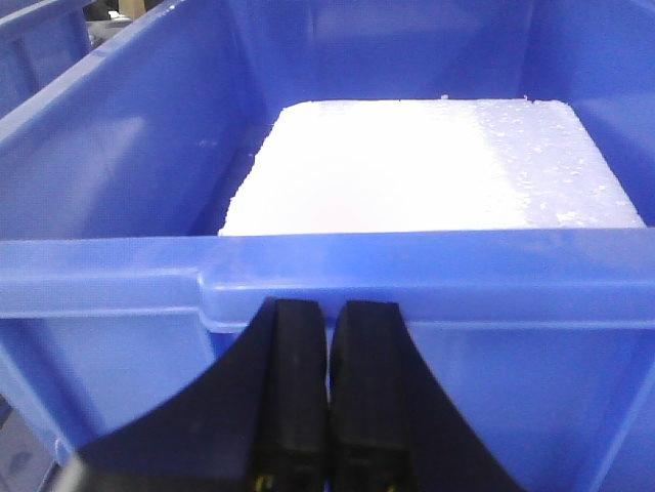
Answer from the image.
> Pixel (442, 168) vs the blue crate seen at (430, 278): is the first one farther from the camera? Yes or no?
yes
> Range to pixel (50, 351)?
15.0 centimetres
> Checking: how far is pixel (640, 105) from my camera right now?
32.0 centimetres
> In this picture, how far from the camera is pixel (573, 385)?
14.9 centimetres
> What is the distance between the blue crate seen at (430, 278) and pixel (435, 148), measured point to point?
27.2 centimetres
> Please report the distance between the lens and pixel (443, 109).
41.6 centimetres
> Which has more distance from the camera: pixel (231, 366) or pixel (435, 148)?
pixel (435, 148)
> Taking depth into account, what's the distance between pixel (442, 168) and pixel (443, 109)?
9.7 centimetres
